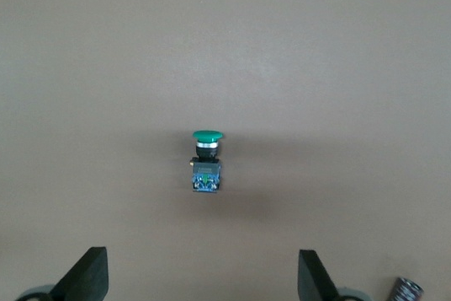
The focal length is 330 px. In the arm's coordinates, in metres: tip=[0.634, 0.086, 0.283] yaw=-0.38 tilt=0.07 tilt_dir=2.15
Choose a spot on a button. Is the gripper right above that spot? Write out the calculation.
Button: pixel (207, 161)
Going straight down, the gripper lands at: (229, 165)
Error right in the picture ≈ -0.027 m
Error up in the picture ≈ 0.011 m
Picture right, in the arm's axes = (cos(yaw), sin(yaw)) = (cos(-0.38), sin(-0.38)) = (0.929, -0.371)
Picture up, in the arm's axes = (-sin(yaw), cos(yaw)) = (0.371, 0.929)
Move = error right × picture right + error up × picture up = -0.027 × (0.929, -0.371) + 0.011 × (0.371, 0.929) = (-0.021, 0.020) m
Target = tip + move = (0.634, 0.086) + (-0.021, 0.020) = (0.613, 0.106) m
Distance to move = √((-0.021)² + 0.020²) = 0.029 m
Lined up (within 0.02 m)? 0.029 ≥ 0.02, so no
